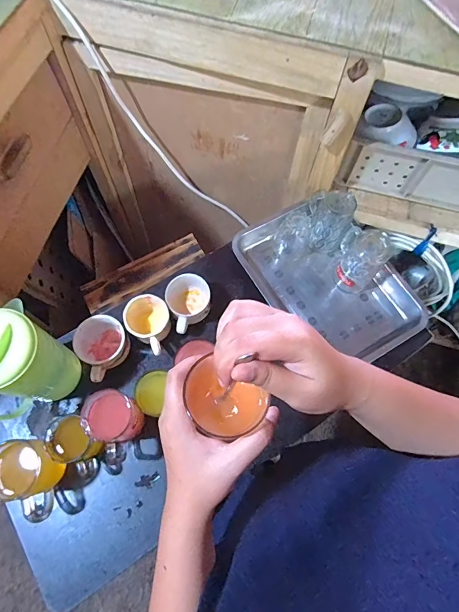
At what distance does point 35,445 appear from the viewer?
20.82 inches

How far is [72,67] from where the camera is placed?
2.345 ft

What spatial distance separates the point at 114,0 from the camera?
59.2 cm

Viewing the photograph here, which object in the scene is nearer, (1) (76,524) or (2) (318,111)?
(1) (76,524)

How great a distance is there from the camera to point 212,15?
0.573 metres

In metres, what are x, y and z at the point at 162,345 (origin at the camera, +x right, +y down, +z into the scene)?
(-0.124, 0.073, 0.676)

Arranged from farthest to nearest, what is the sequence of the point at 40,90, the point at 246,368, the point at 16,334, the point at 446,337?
the point at 446,337
the point at 40,90
the point at 16,334
the point at 246,368

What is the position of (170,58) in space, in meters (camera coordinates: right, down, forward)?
(-0.107, -0.445, 0.655)

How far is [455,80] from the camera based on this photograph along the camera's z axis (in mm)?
558

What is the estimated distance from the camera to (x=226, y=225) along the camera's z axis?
1063mm

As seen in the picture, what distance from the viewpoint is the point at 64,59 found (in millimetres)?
698

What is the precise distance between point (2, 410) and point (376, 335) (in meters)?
0.686

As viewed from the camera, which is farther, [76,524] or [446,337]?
[446,337]

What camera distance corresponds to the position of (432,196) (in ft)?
2.755

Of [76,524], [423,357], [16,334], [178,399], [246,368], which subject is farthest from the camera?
[423,357]

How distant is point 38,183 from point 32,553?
65.7cm

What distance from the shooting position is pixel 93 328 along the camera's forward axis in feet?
2.252

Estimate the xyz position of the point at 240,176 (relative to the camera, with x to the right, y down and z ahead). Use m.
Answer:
(0.028, -0.320, 0.896)

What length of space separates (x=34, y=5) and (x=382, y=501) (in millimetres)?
852

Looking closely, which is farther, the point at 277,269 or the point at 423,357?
the point at 423,357

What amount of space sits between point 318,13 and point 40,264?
0.803 meters

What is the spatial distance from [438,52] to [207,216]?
64.6 centimetres

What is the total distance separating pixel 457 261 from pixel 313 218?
86.8 centimetres
